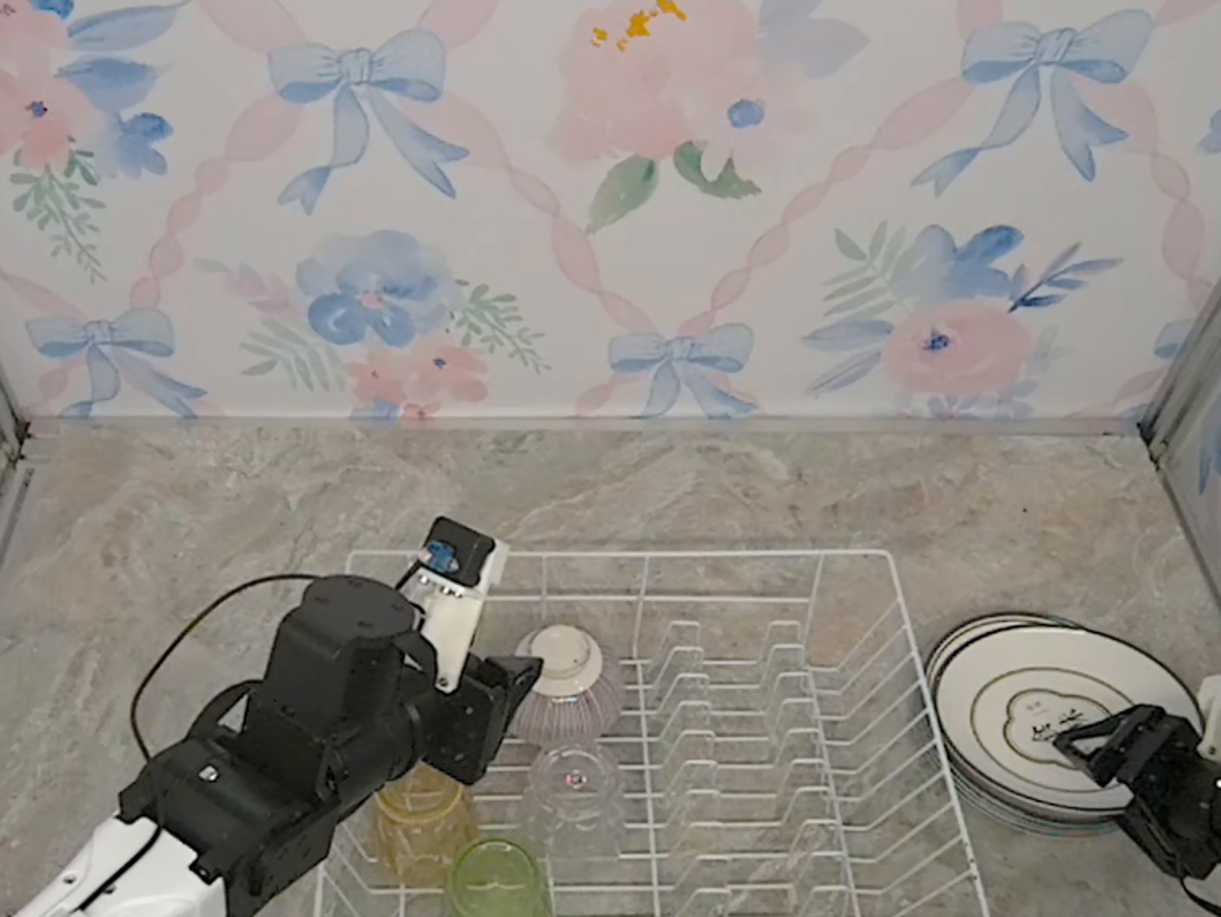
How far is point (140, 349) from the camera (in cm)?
120.1
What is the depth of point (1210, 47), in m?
0.961
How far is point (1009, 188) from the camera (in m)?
1.058
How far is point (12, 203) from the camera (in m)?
1.064
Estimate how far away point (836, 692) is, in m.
1.019
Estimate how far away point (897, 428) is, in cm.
125.2
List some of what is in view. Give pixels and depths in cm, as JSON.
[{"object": "clear glass cup", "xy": [574, 793], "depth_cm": 85.4}]
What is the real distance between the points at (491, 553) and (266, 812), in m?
0.200
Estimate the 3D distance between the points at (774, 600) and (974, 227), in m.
0.380
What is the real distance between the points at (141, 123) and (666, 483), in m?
0.571
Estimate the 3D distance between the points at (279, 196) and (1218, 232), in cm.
84.2
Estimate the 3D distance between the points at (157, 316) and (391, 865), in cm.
59.2
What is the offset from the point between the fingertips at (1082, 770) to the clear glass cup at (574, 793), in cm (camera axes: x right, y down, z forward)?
-39.0, 0.4, -6.6
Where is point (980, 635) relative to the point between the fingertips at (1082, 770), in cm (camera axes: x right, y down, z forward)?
-3.7, -9.5, 10.5
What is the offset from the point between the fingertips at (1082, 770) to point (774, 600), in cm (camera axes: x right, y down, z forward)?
-19.6, -12.2, 17.9
